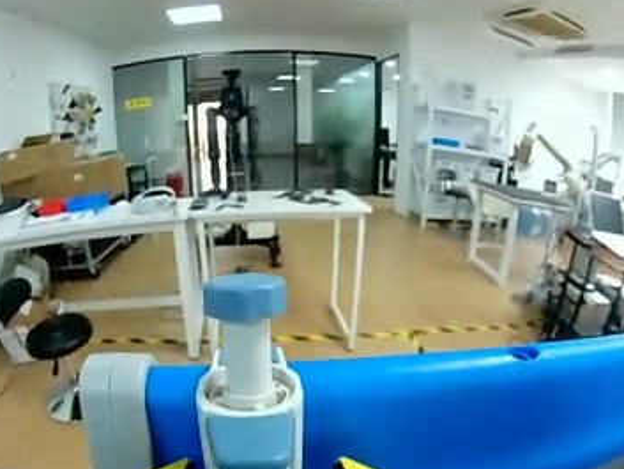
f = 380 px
how far away is the spot at pixel <354, 62> from the camera in this shot
In feet, please. Just the number. Answer: 17.7
0.51 feet: is the stand at <474, 420> farther than that from the camera? Answer: No
please estimate depth for the blue-and-white pipette at <248, 446>
In feet, please. Just the number. Answer: 0.2
From where the camera stands, is the spot at pixel <119, 114> or the spot at pixel <462, 278> closer? Answer: spot at pixel <462, 278>
I'd like the distance from the camera to the spot at pixel <289, 372>. In feet, please. Just the number. Answer: 0.3
